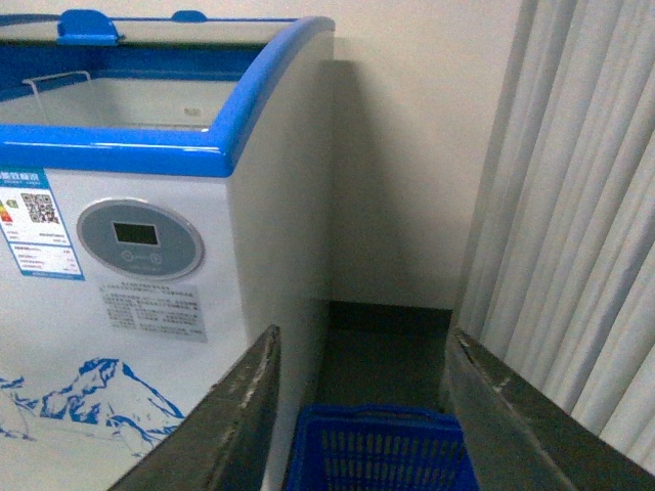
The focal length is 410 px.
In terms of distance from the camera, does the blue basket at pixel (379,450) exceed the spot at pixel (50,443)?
Yes
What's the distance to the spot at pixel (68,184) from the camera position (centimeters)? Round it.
The camera is 32 centimeters from the spot at pixel (68,184).
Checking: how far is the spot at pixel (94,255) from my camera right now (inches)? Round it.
14 inches.
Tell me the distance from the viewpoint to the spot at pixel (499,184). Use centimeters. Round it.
It's roughly 69 centimeters from the lens.
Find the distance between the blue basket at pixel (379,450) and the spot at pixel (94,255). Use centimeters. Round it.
Close to 54 centimeters.
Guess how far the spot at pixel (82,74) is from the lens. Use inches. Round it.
Maybe 30 inches.
